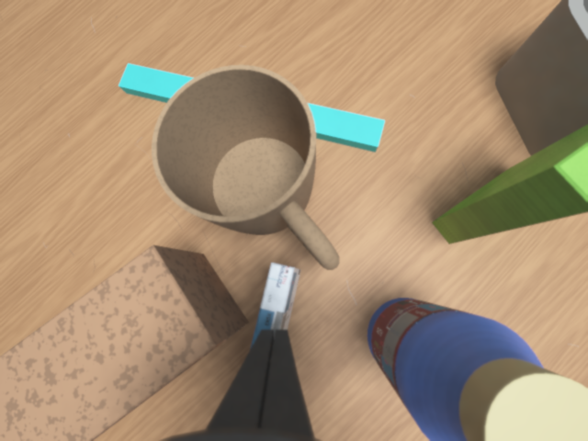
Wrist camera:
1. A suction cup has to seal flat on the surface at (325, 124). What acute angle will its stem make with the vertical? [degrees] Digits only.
0
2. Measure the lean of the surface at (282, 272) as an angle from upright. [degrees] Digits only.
89
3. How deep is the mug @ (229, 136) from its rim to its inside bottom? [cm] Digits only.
6.5
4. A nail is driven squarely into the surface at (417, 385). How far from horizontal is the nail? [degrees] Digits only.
25
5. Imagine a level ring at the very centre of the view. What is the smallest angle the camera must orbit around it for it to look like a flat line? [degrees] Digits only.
79
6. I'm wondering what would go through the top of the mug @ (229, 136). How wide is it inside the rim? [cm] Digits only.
7.1
